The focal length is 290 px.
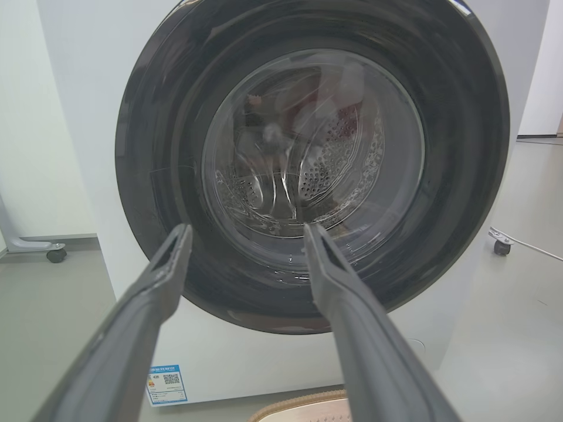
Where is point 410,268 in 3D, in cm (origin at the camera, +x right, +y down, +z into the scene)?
(19.9, 9.0, 46.7)

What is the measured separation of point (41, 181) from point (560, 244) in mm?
2130

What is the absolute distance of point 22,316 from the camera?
71.2cm

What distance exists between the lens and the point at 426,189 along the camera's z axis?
1.423 ft

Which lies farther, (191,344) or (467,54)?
(191,344)

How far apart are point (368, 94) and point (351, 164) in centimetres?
10.2

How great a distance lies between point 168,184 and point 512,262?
4.294 feet

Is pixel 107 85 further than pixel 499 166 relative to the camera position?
No

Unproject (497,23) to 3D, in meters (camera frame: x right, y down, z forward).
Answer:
(0.252, -0.219, 0.358)

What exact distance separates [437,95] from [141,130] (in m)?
0.36

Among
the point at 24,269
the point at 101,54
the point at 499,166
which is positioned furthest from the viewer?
the point at 24,269

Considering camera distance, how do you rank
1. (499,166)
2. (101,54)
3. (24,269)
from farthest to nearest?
(24,269) → (499,166) → (101,54)

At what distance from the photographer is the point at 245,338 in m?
0.51

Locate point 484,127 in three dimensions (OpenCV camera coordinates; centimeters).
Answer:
(25.7, -10.6, 39.2)

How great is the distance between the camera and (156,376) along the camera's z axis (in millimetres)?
513

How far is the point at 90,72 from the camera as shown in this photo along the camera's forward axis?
0.30 metres

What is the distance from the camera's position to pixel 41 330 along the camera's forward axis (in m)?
0.67

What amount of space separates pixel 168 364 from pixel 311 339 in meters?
0.28

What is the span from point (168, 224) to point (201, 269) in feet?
0.28

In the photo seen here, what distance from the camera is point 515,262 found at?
115.1 cm

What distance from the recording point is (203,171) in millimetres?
382

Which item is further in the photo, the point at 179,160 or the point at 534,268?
the point at 534,268

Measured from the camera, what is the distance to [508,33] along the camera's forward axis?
0.36 metres
